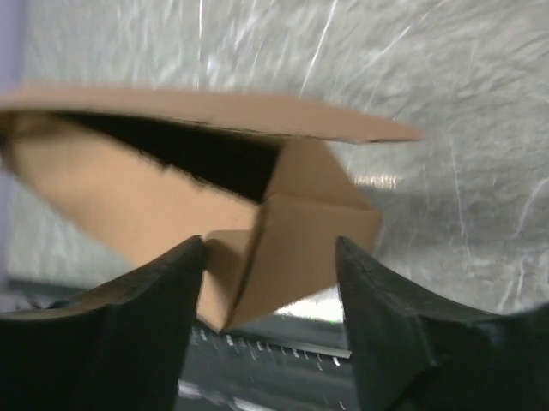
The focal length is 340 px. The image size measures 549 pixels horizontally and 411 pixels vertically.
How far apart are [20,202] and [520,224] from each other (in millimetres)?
796

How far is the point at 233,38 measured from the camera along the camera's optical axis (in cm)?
40.4

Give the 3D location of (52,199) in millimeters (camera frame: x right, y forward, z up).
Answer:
(-157, 229, 3)

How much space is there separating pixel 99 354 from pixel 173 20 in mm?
502

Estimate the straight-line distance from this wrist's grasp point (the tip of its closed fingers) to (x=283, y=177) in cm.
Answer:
3.1

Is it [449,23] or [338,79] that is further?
[338,79]

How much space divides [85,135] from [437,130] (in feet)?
0.870

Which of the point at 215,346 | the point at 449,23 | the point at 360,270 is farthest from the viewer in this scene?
the point at 215,346

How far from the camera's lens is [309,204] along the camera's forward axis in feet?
0.560

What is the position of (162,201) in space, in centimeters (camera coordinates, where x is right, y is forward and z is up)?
(-6.0, 17.2, 0.1)

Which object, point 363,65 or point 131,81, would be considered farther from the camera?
point 131,81

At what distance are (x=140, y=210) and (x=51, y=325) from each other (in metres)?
0.135

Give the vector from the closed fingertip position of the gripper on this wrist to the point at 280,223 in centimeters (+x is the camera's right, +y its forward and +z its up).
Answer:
(0.5, 0.4, 1.0)

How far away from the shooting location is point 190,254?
0.422 ft

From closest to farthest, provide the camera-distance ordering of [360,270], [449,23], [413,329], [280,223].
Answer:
[413,329] → [360,270] → [280,223] → [449,23]

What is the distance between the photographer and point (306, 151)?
6.53 inches

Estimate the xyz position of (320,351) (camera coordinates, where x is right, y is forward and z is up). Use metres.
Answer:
(0.037, 0.314, -0.138)

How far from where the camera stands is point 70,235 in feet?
1.792

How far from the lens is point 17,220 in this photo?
2.140 ft

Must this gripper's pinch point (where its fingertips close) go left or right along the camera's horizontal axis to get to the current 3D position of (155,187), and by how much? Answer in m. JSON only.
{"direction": "left", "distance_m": 0.060}

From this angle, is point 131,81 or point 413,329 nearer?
point 413,329

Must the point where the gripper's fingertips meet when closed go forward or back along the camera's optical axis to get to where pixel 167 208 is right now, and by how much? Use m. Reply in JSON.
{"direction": "forward", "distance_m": 0.020}

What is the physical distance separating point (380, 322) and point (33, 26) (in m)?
0.898

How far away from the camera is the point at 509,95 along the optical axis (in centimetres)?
25.5

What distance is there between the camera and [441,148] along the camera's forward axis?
277 millimetres

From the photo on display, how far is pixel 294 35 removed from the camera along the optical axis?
0.360 m

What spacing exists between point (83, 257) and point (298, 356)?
0.385 meters
